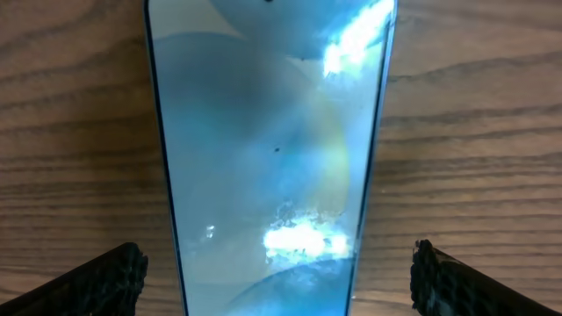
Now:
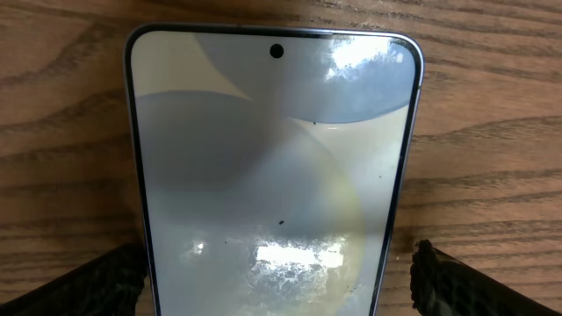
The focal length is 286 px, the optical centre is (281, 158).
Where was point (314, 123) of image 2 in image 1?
[302, 59]
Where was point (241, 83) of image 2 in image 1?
[241, 25]
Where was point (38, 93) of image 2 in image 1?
[75, 40]
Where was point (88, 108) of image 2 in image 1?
[115, 52]
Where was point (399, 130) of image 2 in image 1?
[376, 65]
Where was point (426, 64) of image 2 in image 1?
[404, 7]
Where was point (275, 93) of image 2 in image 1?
[269, 33]
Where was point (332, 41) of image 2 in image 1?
out of view
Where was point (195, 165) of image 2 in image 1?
[203, 99]
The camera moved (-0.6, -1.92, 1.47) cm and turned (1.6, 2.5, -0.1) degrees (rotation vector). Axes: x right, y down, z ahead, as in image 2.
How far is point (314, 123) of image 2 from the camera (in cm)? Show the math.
Match in image 1: (302, 59)
Lens distortion: small
With the camera's turn undone = (302, 59) rotated by (-1.6, -2.5, 0.1) degrees = (290, 68)
Disparity in y = 68 - 123 = -55 px
Pixels from centre = 68 - 158 = -90 px
Depth = (focal length * move down - pixels from centre * move ahead) / disparity = (286 * (-1.92) - (-90) * 1.47) / (-55) = (-549.12 - (-132.3)) / (-55) = -416.82 / (-55) = 7.6 cm
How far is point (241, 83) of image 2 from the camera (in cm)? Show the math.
Match in image 1: (241, 25)
Lens distortion: small
With the camera's turn undone = (241, 25) rotated by (-1.6, -2.5, 0.1) degrees = (229, 34)
Disparity in y = 34 - 83 = -49 px
Pixels from centre = 34 - 158 = -124 px
Depth = (focal length * move down - pixels from centre * move ahead) / disparity = (286 * (-1.92) - (-124) * 1.47) / (-49) = (-549.12 - (-182.28)) / (-49) = -366.84 / (-49) = 7.5 cm
